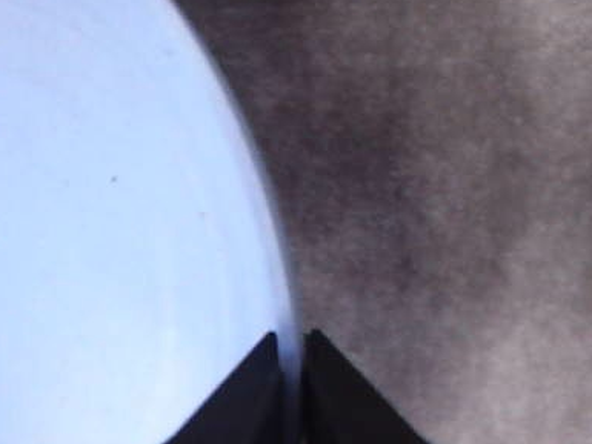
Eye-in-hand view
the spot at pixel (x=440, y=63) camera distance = 0.169 meters.
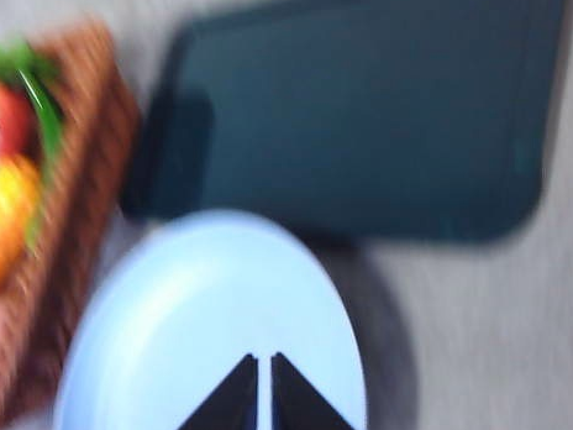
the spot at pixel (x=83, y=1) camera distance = 0.484 meters.
